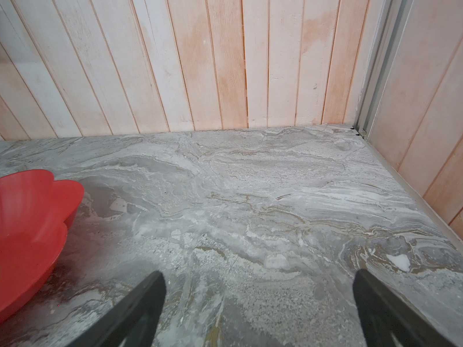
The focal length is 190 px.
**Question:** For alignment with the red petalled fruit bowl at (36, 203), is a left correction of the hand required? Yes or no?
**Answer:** Yes

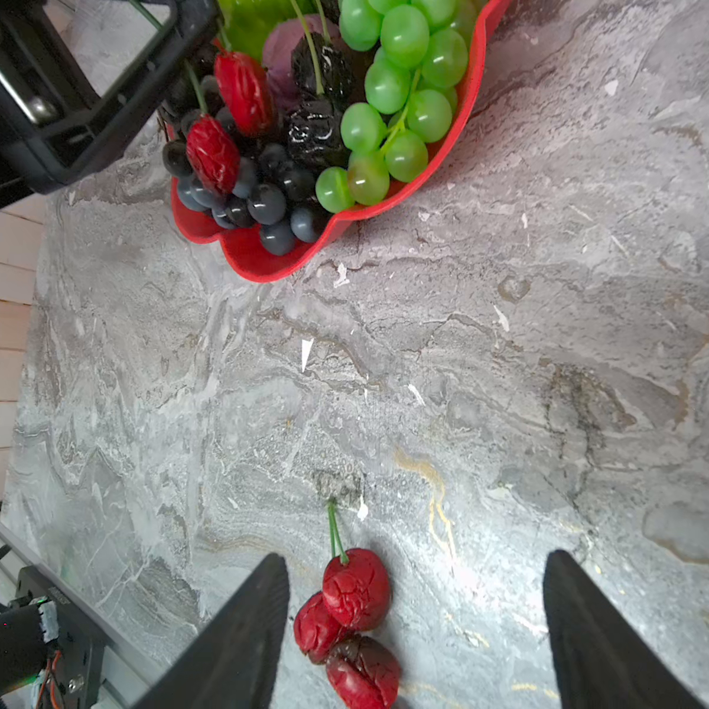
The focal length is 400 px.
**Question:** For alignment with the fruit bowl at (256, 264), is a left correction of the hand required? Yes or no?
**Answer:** Yes

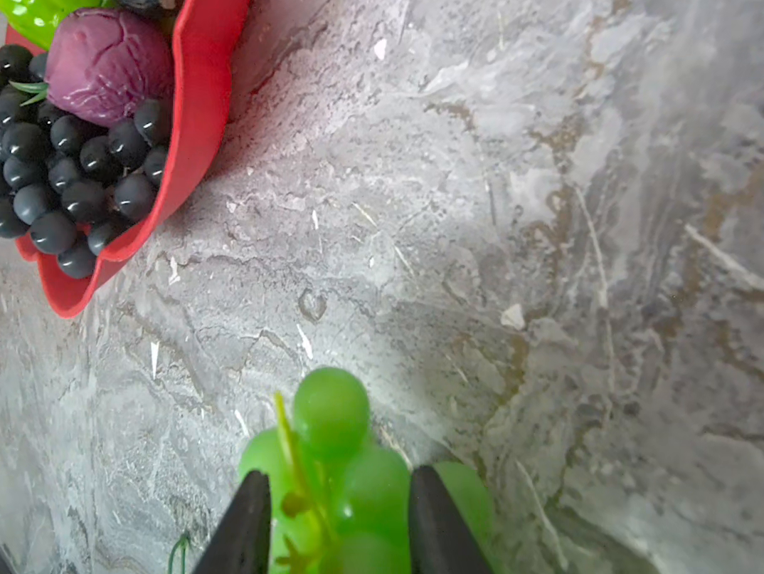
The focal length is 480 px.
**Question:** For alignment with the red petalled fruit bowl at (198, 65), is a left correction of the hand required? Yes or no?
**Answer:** Yes

